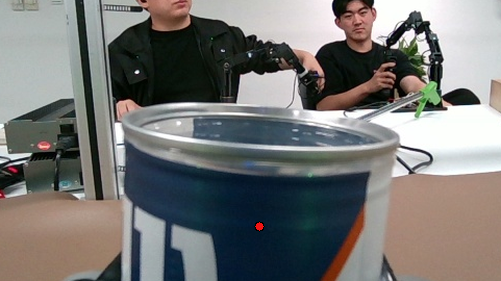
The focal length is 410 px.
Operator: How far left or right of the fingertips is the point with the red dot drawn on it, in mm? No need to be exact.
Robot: right by 6 millimetres
